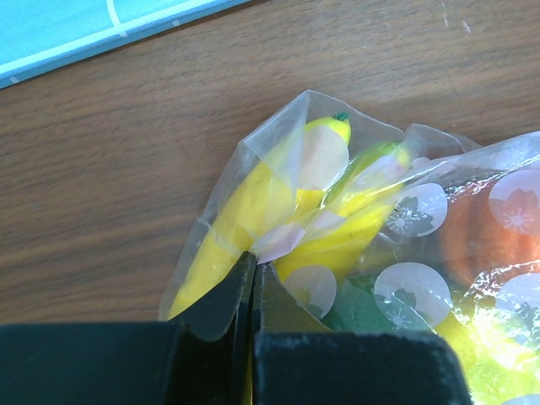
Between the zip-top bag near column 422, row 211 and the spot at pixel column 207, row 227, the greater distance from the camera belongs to the spot at pixel column 207, row 227.
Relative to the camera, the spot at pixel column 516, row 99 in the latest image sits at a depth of 16.8 cm.
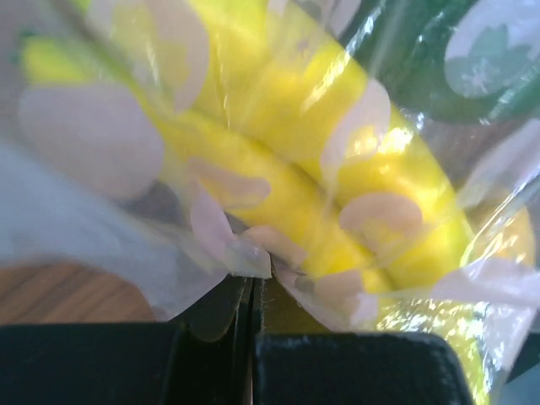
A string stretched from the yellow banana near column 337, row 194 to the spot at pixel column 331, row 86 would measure 4.5 cm.
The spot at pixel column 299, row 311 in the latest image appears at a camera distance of 8.6 cm.
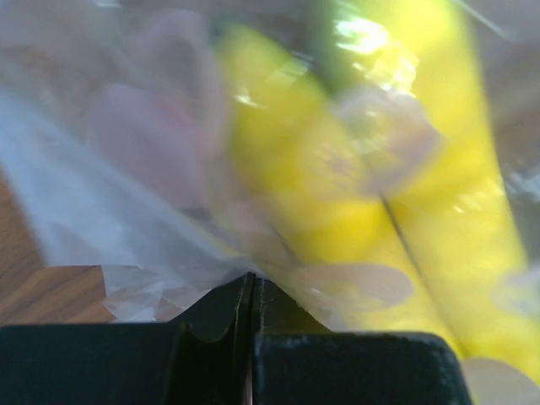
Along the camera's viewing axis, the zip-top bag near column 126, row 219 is 12.9 cm out.
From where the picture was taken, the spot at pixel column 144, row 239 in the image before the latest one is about 14.6 cm away.
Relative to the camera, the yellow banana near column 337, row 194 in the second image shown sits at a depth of 14.1 cm.
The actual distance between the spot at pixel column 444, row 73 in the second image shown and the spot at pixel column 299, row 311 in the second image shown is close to 12.8 cm.
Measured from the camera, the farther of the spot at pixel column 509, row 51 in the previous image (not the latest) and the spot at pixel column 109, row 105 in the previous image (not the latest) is the spot at pixel column 509, row 51 in the previous image (not the latest).
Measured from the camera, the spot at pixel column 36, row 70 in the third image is 10.2 cm away.
